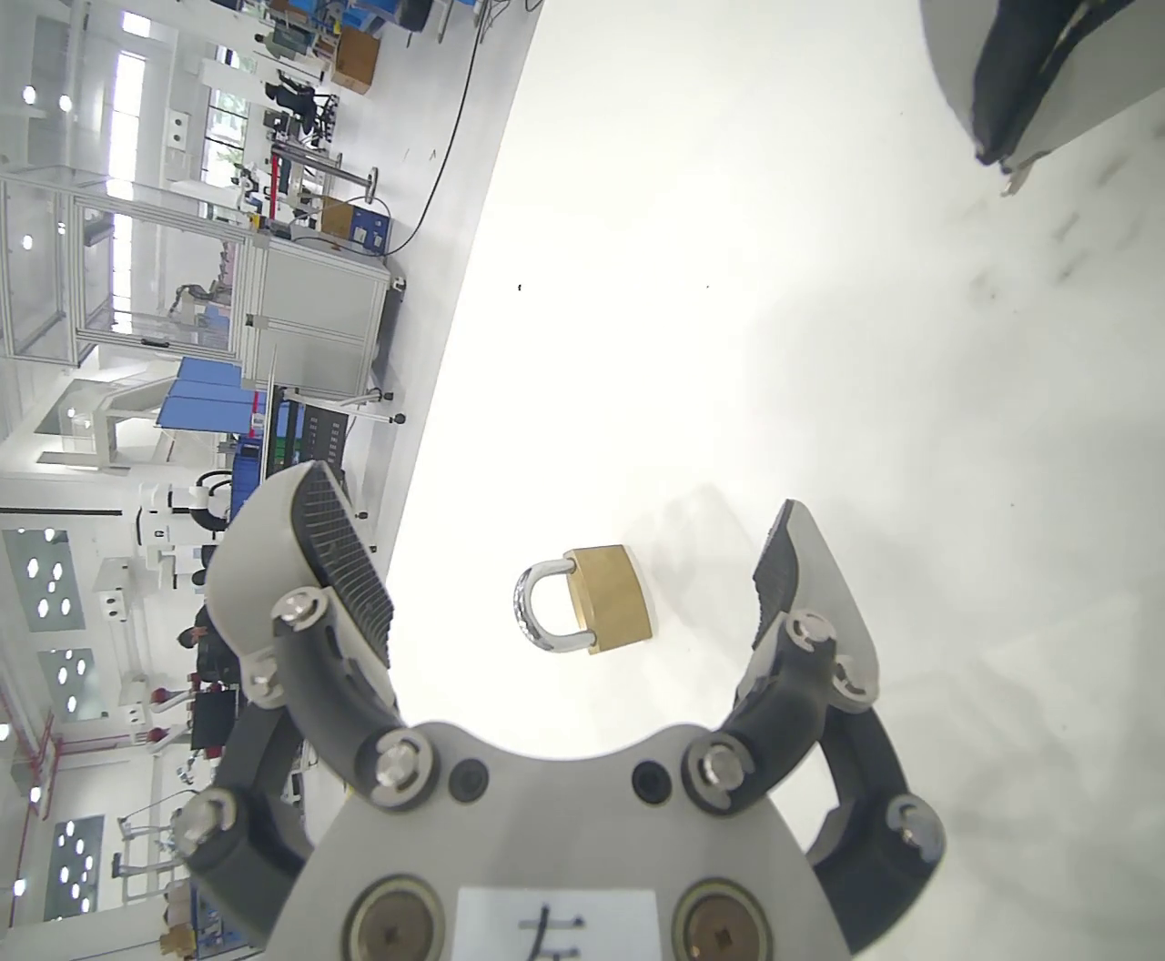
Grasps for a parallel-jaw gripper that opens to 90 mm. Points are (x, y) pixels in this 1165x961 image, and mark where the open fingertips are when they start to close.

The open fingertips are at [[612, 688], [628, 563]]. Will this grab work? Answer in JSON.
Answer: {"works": false, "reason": "misses"}

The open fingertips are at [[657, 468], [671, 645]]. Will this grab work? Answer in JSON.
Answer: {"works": false, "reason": "misses"}

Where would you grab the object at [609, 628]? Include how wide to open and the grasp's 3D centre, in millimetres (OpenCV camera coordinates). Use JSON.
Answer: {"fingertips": [[570, 655], [587, 543]], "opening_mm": 51, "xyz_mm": [5, 51, 184]}

